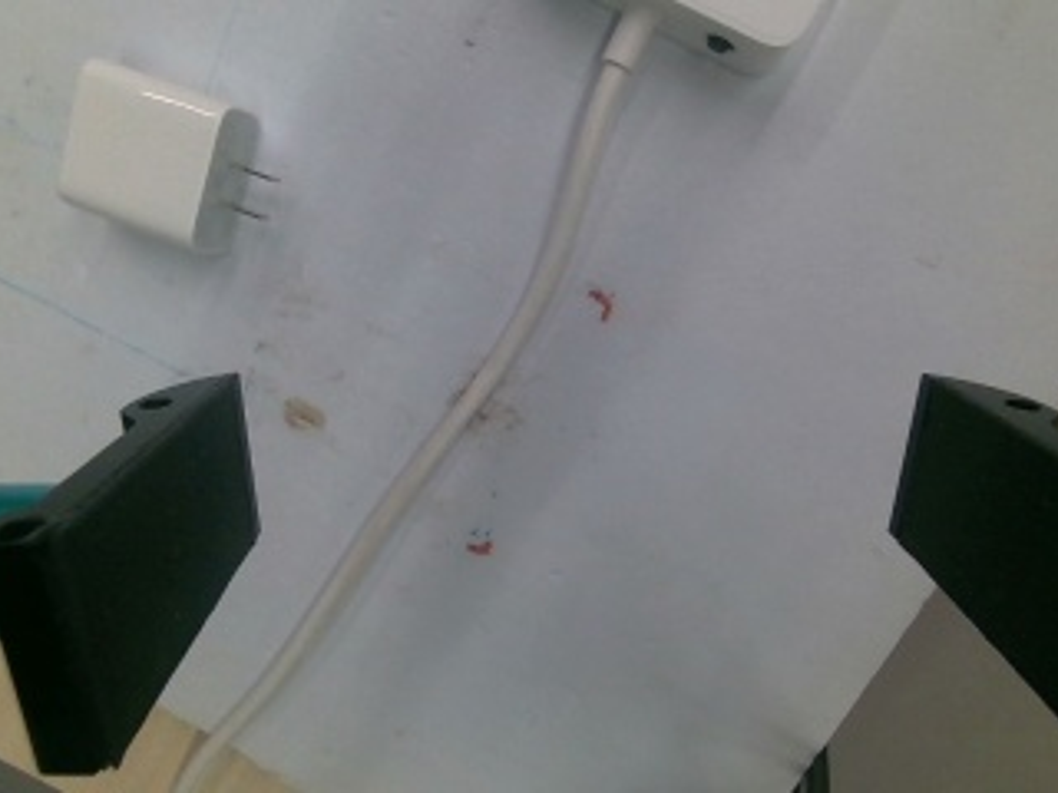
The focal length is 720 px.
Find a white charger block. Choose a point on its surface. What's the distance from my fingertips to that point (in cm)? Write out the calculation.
Where the fingertips would meet: at (570, 444), depth ≈ 11.4 cm
White charger block: at (160, 140), depth ≈ 21.8 cm
Forward = object depth − fingertip depth = 21.8 − 11.4 = 10.4 cm
Right of the fingertips ≈ -11.6 cm
Down from the fingertips ≈ -8.6 cm
Straight-line distance = √(forward² + right² + down²) = √(10.4² + (-11.6)² + (-8.6)²) = 17.8 cm
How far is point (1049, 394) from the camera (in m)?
0.23
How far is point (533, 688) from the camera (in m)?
0.27
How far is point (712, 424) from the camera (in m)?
0.24
